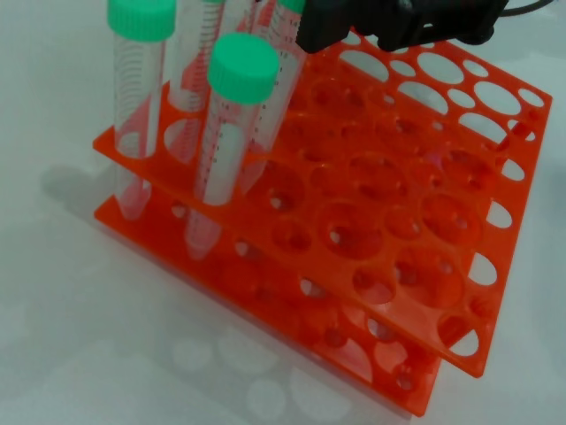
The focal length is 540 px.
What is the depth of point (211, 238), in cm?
21.0
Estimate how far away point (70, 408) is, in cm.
18.9
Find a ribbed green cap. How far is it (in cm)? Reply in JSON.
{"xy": [244, 62], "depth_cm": 14.3}
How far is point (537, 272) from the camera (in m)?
0.29
